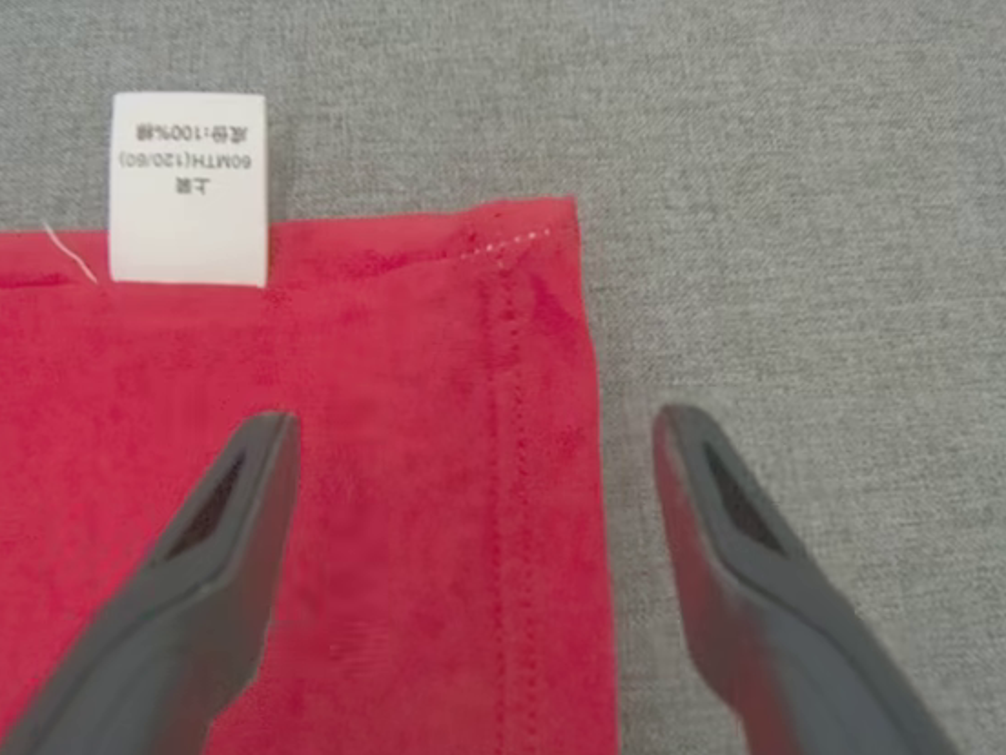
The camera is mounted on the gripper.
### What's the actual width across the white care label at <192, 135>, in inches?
Approx. 1.1 inches.

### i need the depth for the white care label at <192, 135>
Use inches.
Approx. 6.1 inches.

